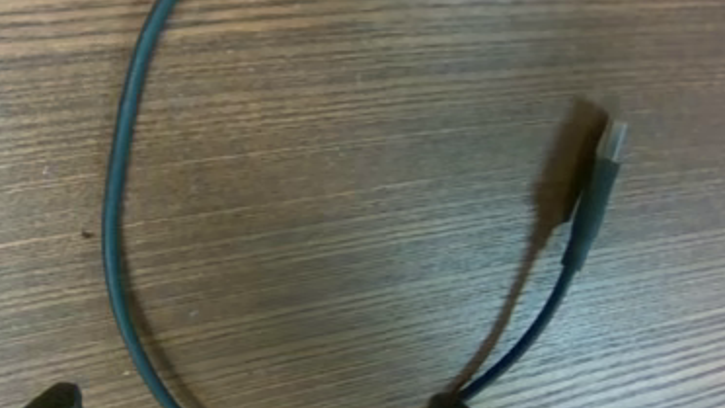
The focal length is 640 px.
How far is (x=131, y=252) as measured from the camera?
16.1 centimetres

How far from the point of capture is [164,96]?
0.153 m

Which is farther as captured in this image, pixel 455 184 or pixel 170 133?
pixel 455 184

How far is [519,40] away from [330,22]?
0.061m

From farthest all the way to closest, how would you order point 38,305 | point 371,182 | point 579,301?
point 579,301, point 371,182, point 38,305

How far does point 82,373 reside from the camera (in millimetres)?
165

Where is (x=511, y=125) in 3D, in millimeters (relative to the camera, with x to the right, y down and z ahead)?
(45, -24, 203)

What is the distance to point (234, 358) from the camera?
184mm

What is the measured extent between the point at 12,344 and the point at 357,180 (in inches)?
4.10

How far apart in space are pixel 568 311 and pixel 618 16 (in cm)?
10.1

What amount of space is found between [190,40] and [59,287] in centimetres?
7.2

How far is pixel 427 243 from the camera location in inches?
7.97

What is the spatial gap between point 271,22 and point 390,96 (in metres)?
0.041

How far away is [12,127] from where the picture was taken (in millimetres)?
139

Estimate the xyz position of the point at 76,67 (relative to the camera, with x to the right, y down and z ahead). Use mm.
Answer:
(-68, -33, 142)

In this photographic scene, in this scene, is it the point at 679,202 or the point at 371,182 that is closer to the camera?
the point at 371,182

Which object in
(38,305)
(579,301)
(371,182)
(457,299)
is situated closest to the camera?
(38,305)

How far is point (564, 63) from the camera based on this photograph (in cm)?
20.5

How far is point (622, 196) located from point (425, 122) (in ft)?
0.280

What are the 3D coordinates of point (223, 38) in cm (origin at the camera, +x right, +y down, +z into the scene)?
(-3.5, -4.2, 15.6)

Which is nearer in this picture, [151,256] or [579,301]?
[151,256]

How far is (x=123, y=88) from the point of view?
0.147 metres

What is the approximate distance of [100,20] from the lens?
14.1 centimetres
